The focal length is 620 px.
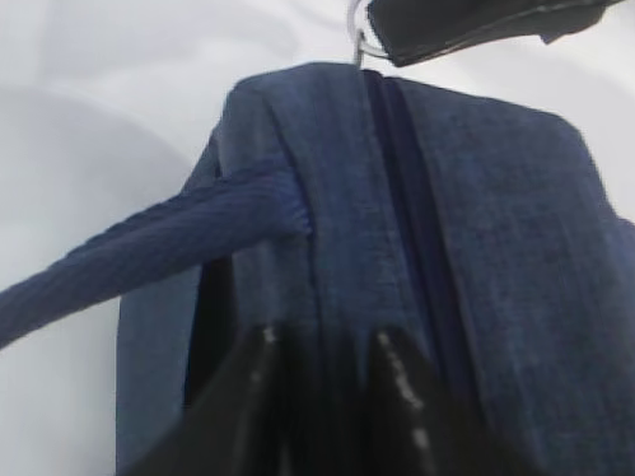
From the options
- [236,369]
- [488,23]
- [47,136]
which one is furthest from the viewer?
[47,136]

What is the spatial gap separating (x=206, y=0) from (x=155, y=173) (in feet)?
0.442

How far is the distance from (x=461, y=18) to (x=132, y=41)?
0.231m

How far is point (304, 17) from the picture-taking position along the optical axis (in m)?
0.419

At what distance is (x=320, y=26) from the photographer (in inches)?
16.49

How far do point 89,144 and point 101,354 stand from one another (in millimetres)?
116

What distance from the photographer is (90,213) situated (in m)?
0.323

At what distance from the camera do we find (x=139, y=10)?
38.3 cm

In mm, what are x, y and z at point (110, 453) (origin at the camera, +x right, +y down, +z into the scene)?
(-90, 93, 277)

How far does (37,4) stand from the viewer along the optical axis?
1.194 feet

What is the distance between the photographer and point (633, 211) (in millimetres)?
437

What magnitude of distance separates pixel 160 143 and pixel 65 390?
0.460ft

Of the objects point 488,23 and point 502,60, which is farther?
point 502,60

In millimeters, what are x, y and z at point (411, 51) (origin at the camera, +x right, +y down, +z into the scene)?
(33, -65, 217)

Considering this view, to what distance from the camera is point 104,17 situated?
0.374 meters

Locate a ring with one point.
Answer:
(365, 28)

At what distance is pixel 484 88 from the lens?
440 mm

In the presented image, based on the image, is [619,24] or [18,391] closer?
[18,391]
